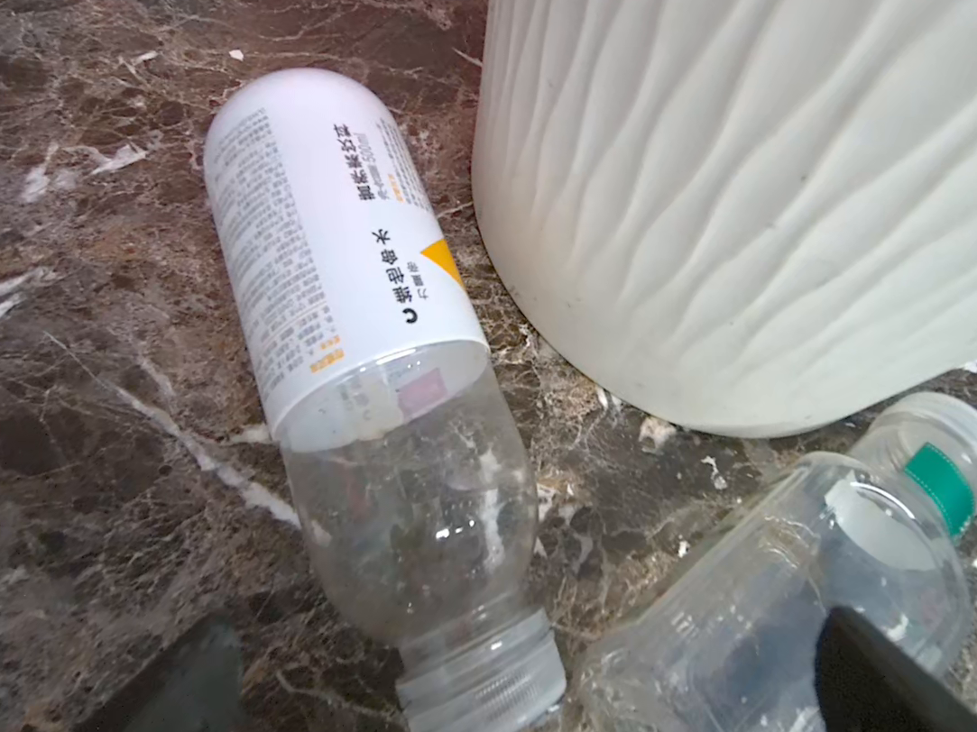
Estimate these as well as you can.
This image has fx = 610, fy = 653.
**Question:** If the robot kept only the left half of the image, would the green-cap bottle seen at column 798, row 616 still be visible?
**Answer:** No.

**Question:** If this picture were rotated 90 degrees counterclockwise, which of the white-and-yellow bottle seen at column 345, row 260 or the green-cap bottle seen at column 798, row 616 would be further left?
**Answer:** The white-and-yellow bottle.

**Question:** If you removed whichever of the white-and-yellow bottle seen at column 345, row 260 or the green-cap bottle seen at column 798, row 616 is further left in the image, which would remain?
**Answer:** The green-cap bottle.

